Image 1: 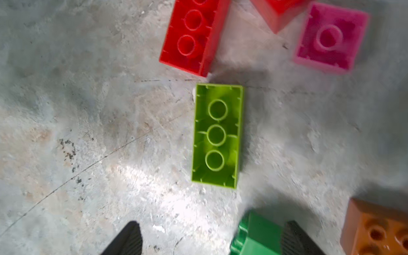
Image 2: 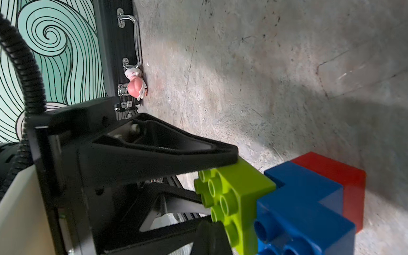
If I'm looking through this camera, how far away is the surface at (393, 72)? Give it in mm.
about 93 mm
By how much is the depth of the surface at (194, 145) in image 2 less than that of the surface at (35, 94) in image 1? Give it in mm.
67 mm
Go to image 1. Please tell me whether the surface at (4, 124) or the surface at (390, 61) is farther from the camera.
the surface at (4, 124)
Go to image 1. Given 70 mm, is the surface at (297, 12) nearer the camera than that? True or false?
false
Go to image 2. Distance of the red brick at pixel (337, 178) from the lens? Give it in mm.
about 110 mm
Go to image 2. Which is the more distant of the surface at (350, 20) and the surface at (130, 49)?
the surface at (130, 49)
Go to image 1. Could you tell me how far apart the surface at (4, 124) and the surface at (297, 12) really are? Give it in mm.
about 277 mm
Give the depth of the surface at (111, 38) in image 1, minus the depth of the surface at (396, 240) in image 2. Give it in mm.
73 mm
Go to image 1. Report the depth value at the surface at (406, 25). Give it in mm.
about 135 mm
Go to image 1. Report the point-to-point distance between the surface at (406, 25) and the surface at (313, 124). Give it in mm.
about 81 mm
